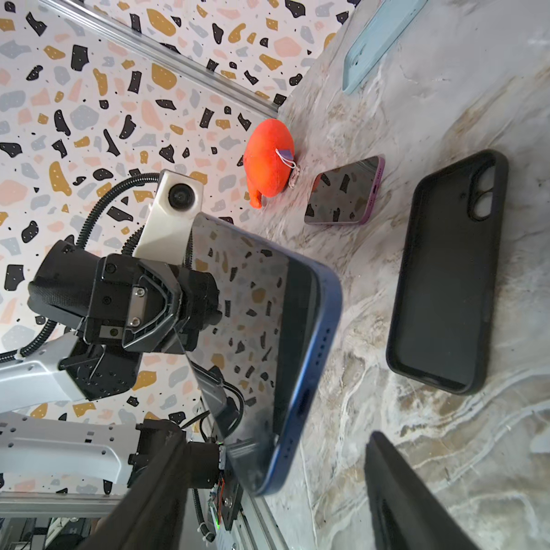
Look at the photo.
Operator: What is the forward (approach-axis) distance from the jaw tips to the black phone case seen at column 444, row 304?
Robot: approximately 12.1 centimeters
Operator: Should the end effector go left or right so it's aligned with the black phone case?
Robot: right
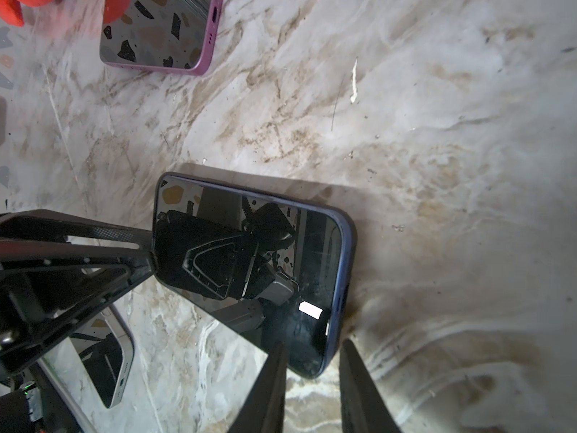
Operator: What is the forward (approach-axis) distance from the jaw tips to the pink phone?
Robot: approximately 15.4 centimeters
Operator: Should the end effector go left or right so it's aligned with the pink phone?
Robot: left
